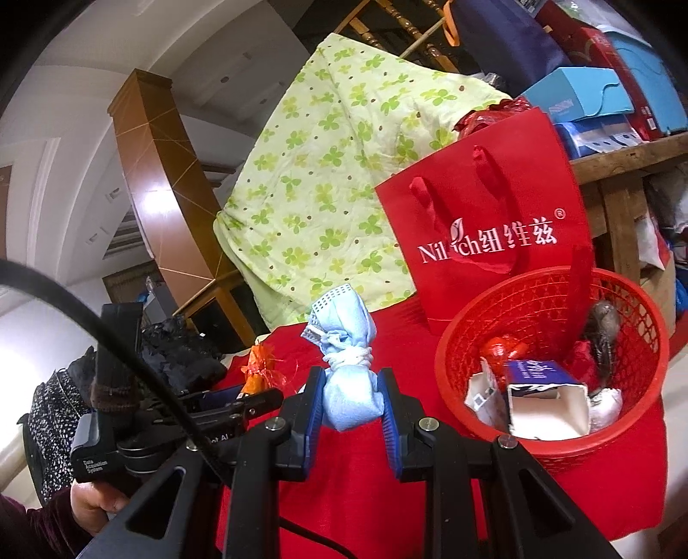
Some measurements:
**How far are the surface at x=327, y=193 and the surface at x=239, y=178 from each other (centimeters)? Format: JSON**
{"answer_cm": 54.6}

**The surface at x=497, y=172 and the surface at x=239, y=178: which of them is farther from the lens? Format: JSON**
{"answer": "surface at x=239, y=178"}

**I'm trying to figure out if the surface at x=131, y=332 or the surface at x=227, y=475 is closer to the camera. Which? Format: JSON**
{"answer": "surface at x=227, y=475"}

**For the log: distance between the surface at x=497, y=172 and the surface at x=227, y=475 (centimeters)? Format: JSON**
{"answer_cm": 37.6}

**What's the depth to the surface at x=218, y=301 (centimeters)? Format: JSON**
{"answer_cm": 122.8}

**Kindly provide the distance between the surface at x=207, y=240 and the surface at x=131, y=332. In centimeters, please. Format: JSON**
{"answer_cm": 133.9}

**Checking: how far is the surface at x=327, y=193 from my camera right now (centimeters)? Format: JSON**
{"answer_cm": 114.1}

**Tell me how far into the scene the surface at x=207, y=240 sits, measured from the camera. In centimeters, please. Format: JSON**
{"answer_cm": 123.9}

